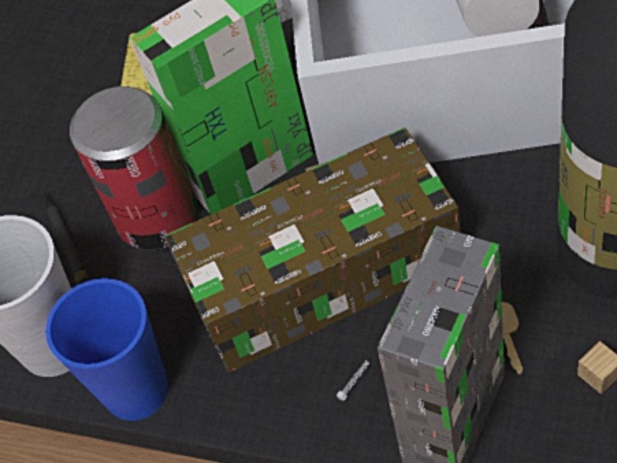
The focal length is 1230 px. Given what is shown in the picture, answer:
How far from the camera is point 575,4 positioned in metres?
0.710

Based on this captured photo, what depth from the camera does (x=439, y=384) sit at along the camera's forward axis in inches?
27.23

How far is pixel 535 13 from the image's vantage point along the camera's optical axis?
928mm

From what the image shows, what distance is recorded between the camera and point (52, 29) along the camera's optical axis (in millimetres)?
1107

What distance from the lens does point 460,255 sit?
2.341ft

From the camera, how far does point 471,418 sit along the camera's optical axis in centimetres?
78.6

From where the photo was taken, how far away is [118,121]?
0.872m

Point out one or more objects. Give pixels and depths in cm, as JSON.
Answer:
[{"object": "box", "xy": [226, 91], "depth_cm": 87.4}]

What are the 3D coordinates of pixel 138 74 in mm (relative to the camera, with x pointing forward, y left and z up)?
(1010, 137, 126)

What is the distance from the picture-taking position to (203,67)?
2.771 ft

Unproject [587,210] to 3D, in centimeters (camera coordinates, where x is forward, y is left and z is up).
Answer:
(79.9, -18.2, 1.4)
